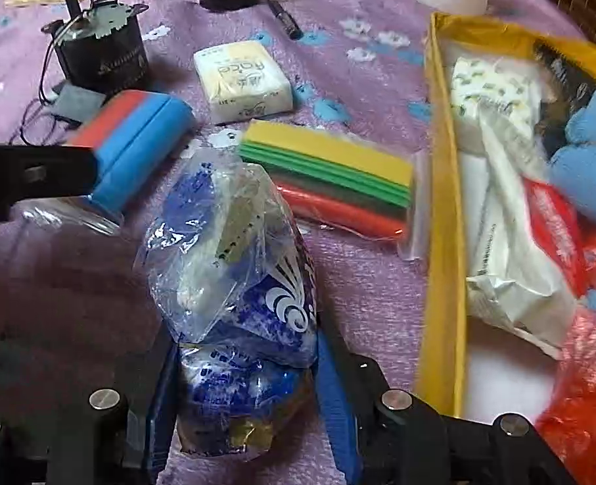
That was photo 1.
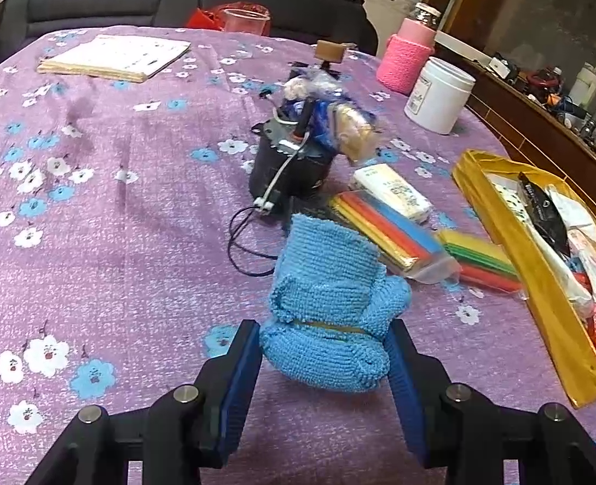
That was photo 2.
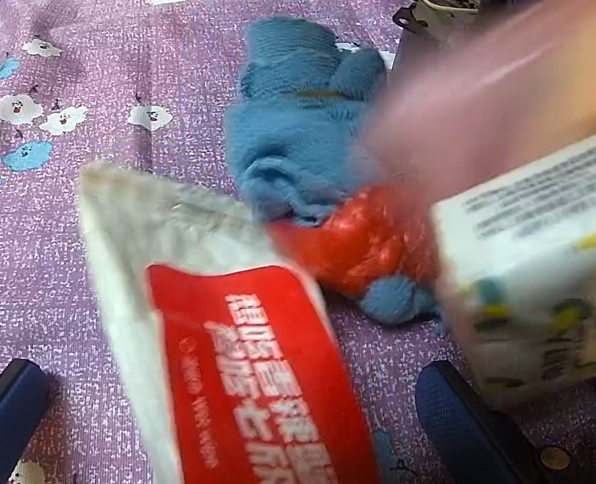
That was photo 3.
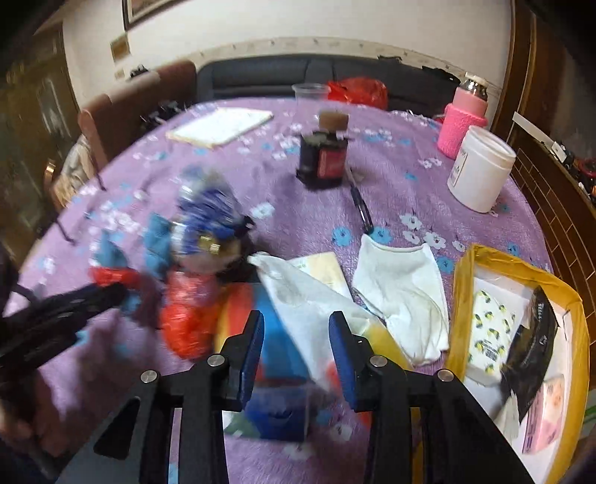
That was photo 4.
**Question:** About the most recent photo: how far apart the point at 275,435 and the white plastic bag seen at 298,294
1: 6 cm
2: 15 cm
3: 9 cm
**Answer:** 3

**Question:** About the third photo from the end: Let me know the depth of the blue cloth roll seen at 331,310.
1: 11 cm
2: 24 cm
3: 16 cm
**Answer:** 1

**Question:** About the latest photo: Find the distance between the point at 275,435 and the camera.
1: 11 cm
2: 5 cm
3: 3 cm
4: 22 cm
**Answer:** 1

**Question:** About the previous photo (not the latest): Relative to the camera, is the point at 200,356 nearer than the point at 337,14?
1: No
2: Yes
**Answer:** 2

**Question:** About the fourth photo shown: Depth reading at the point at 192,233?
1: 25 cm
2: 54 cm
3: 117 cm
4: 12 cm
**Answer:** 4

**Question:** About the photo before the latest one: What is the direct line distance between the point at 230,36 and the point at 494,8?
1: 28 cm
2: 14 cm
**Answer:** 2

